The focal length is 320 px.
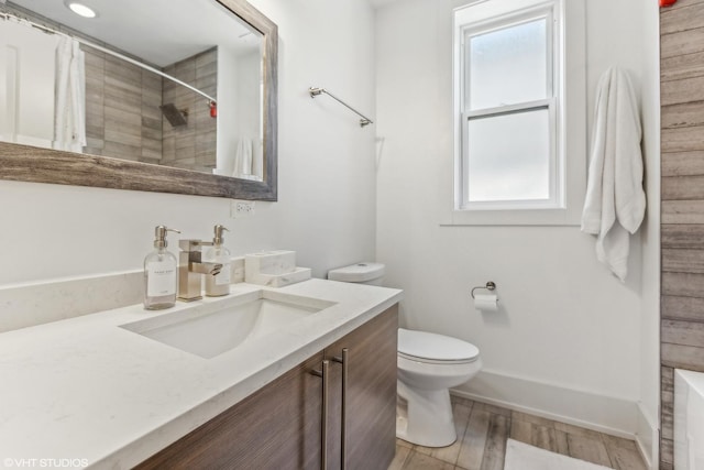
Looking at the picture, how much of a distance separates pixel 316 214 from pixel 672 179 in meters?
1.52

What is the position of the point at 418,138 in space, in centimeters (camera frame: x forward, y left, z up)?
(211, -44, 64)

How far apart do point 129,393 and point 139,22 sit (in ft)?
3.31

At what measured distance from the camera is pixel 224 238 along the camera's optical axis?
46.6 inches

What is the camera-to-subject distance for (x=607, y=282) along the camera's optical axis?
1638 millimetres

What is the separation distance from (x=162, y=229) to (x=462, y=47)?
2118mm

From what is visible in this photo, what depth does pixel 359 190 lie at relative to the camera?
2049 millimetres

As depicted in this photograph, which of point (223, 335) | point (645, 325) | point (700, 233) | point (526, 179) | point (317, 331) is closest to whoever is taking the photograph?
point (317, 331)

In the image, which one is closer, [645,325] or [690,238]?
[690,238]

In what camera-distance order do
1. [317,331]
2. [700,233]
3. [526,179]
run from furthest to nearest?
[526,179]
[700,233]
[317,331]

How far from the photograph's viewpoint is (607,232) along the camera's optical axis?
1.53 meters

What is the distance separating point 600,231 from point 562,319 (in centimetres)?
52

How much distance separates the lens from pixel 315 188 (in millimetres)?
1644

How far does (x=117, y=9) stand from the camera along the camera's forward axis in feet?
2.87

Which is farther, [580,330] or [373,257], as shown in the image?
[373,257]

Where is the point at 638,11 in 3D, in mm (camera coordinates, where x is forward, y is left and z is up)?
(1550, -1400, 1091)

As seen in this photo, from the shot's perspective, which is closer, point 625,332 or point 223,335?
point 223,335

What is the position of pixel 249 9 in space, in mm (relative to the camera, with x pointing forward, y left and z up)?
(1234, 400, 878)

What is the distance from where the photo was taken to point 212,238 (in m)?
1.13

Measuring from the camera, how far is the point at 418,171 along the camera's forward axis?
2.11 m

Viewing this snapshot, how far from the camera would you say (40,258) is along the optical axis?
0.75 m

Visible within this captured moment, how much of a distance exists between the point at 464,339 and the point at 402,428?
65 centimetres

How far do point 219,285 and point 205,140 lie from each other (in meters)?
0.50
